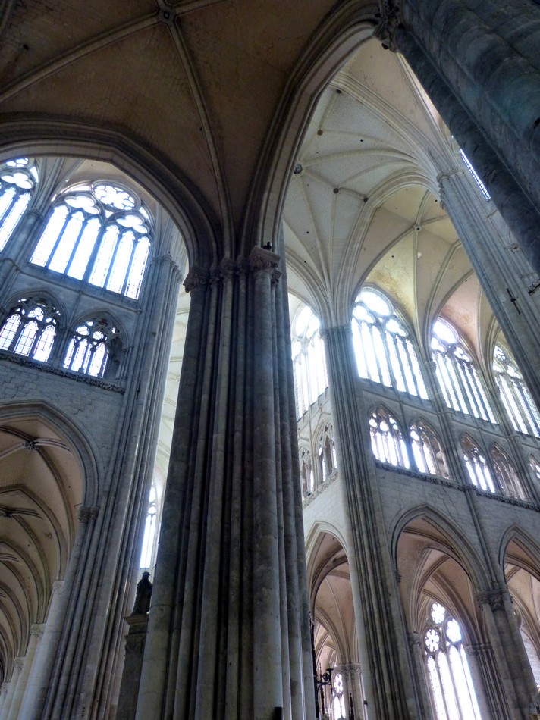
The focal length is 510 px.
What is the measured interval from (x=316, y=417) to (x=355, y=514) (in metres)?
5.39

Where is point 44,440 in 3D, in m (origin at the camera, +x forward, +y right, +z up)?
(12.23, -5.44, -1.95)

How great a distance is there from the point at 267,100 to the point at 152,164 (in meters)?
2.62

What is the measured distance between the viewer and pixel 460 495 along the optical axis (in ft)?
51.4

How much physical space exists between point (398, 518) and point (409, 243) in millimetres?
11389

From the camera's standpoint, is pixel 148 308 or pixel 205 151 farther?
pixel 148 308

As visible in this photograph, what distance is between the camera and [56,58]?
910 cm

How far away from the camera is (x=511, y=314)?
884cm

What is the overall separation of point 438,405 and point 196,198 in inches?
474

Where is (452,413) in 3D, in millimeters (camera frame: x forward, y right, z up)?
(18391, 6617, -1940)

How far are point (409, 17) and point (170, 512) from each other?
6148mm

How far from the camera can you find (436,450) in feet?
56.0

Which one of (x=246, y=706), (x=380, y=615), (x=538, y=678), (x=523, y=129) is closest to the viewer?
(x=523, y=129)

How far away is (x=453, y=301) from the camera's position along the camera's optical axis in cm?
2262

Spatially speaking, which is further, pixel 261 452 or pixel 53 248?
pixel 53 248

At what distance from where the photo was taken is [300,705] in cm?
478

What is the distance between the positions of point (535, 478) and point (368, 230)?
1079cm

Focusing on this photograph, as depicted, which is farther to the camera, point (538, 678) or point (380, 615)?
point (538, 678)

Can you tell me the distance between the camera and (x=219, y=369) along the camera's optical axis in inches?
292

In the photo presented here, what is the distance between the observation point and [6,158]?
9.28 m

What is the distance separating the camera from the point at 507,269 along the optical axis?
31.2ft

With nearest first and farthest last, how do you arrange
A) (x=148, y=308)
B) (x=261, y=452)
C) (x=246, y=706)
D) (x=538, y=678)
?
1. (x=246, y=706)
2. (x=261, y=452)
3. (x=148, y=308)
4. (x=538, y=678)

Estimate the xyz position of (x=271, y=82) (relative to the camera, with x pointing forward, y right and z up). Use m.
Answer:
(9.82, 0.02, 5.37)
